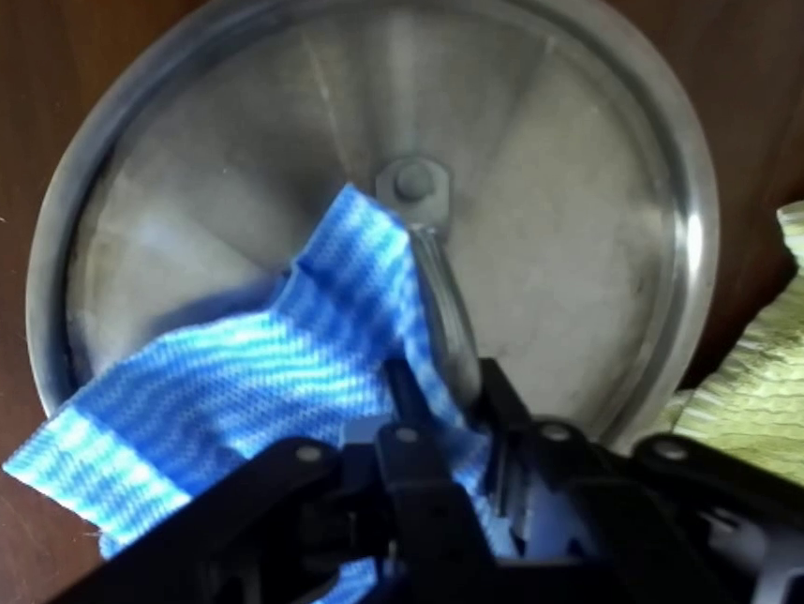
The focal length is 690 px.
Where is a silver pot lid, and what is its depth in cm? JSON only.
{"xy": [311, 82], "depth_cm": 19.9}
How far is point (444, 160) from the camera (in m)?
0.21
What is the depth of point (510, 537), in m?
0.13
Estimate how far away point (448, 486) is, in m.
0.10
